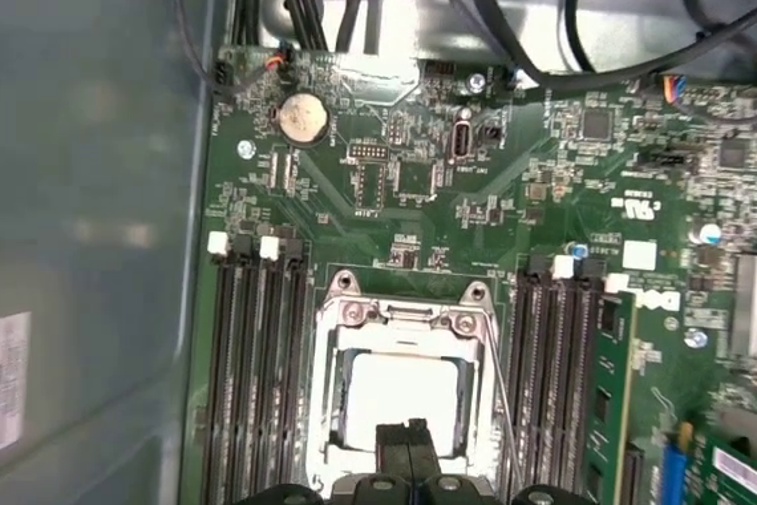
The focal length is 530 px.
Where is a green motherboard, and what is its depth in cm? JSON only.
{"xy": [408, 182], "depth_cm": 22.2}
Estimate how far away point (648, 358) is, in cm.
21.9
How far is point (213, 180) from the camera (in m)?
0.224
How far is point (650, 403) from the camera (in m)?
0.219
